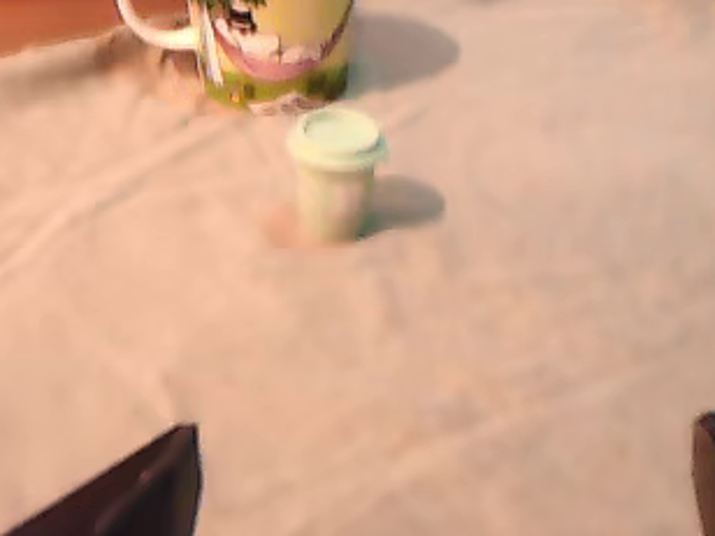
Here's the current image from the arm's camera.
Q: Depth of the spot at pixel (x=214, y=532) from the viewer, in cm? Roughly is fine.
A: About 28 centimeters.
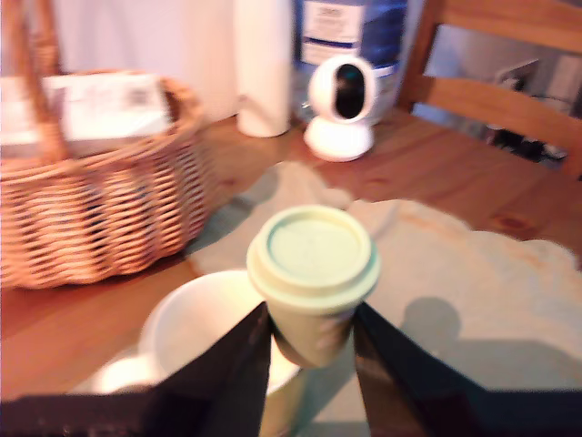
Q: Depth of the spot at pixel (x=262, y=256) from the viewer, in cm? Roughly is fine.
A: About 10 centimeters.
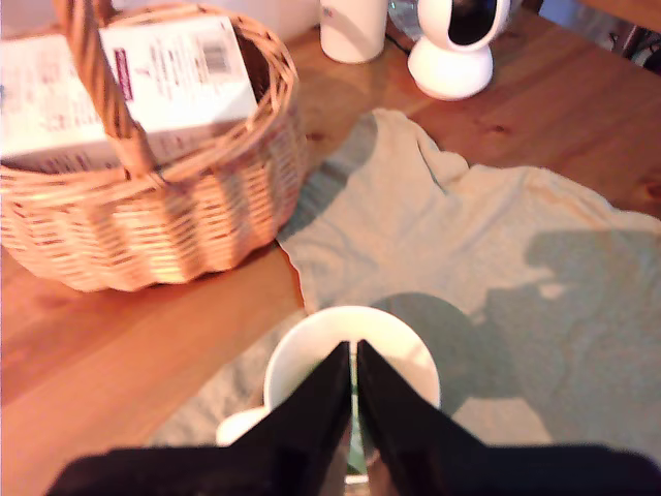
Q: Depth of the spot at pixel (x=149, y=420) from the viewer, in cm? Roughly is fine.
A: About 28 centimeters.
